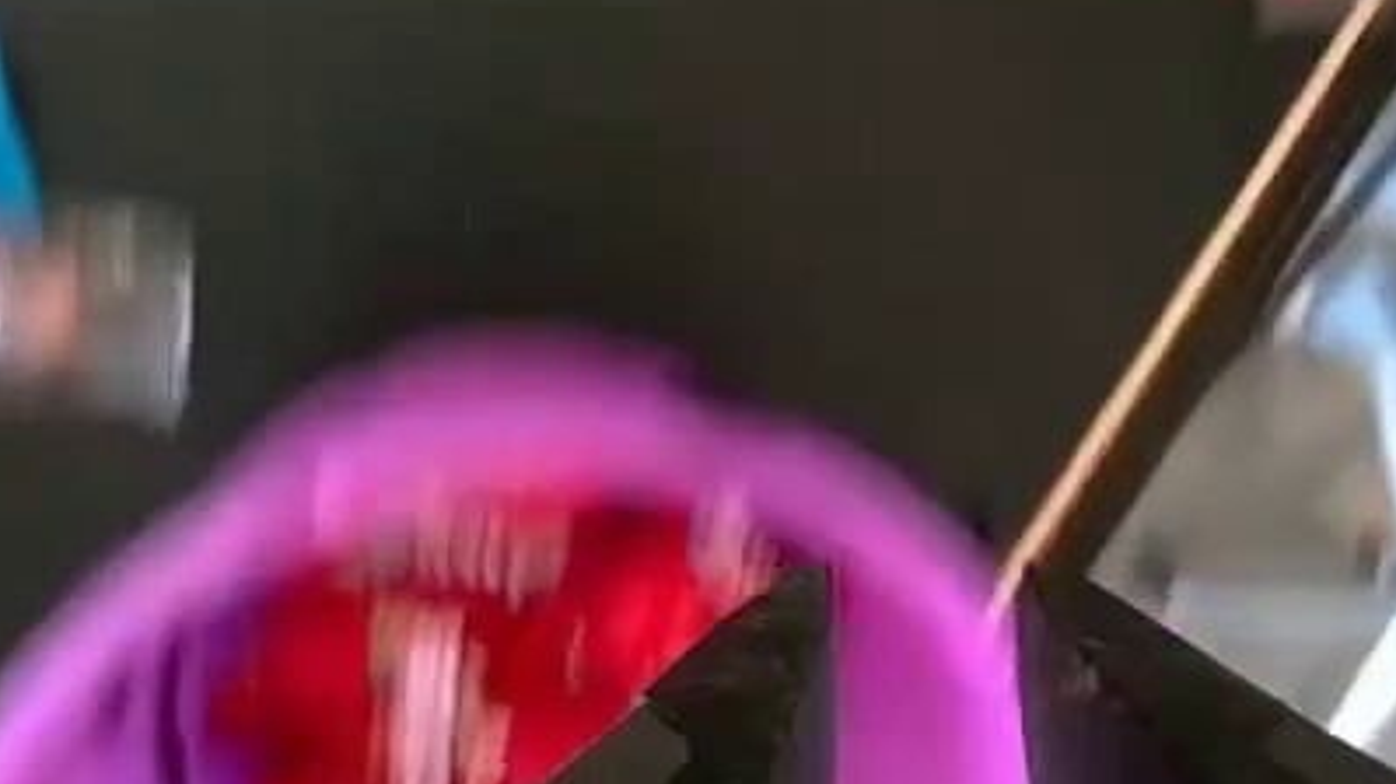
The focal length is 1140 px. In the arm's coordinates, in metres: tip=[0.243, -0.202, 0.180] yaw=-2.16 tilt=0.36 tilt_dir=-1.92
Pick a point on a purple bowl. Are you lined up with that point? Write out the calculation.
Purple bowl: pixel (463, 467)
Going straight down, the gripper lands at: (758, 450)
Error right in the picture ≈ -0.041 m
Error up in the picture ≈ 0.002 m
Picture right, in the arm's axes = (cos(yaw), sin(yaw)) = (cos(-2.16), sin(-2.16)) = (-0.556, -0.831)
Picture up, in the arm's axes = (-sin(yaw), cos(yaw)) = (0.831, -0.556)
Move = error right · picture right + error up · picture up = -0.041 · (-0.556, -0.831) + 0.002 · (0.831, -0.556) = (0.024, 0.033) m
New position = tip + move = (0.243, -0.202) + (0.024, 0.033) = (0.267, -0.169) m
Distance to move = √(0.024² + 0.033²) = 0.041 m
Lined up (within 0.02 m)? 0.041 ≥ 0.02, so no
